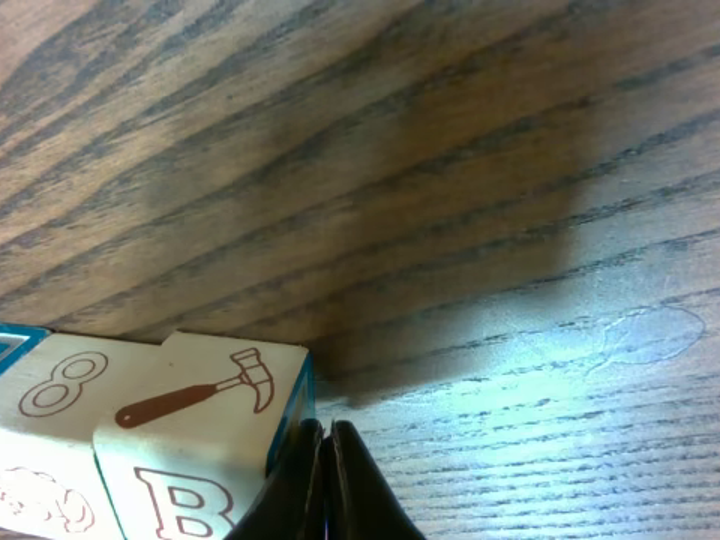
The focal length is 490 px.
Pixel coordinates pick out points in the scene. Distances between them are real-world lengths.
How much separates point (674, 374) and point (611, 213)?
0.033 m

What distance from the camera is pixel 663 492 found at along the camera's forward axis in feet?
0.334

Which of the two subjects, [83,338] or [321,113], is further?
[83,338]

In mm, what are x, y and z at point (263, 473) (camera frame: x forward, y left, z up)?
(73, 15, -31)

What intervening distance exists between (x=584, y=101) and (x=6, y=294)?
4.76 inches

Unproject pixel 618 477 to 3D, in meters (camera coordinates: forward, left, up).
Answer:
(0.102, -0.052, -0.042)

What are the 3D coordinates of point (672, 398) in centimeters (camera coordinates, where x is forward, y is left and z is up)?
(9.1, -5.6, -2.3)

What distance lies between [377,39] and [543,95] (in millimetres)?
25

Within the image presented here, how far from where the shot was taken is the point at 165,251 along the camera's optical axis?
0.093 m

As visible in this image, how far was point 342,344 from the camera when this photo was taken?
0.097 m

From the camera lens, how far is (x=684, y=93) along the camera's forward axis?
0.225 feet

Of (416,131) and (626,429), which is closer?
(416,131)

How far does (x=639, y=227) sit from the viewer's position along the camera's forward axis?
78 millimetres

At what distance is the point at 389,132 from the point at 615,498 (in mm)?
89

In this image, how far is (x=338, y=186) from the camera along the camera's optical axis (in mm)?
82

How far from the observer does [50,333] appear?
107mm

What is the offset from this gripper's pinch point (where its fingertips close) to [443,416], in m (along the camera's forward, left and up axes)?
(0.007, -0.024, 0.004)

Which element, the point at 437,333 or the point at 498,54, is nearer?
the point at 498,54

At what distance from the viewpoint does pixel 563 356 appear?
9.1 cm

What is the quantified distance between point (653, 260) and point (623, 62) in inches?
1.22

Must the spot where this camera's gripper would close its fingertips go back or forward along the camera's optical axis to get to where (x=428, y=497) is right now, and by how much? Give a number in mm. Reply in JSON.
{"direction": "forward", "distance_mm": 19}

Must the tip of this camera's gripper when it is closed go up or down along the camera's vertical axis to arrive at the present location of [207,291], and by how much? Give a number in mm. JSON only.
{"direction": "up", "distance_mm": 30}

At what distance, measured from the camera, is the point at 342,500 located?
0.064 metres

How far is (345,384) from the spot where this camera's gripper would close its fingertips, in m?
0.013

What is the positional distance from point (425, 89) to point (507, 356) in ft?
0.164
